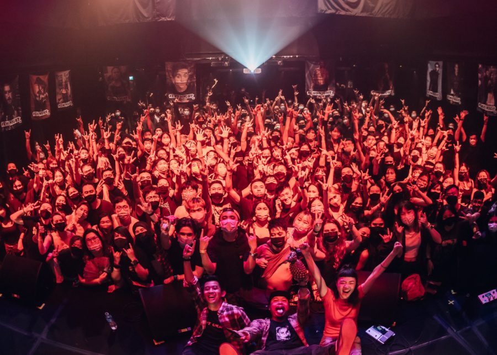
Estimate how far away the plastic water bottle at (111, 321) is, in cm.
430.9
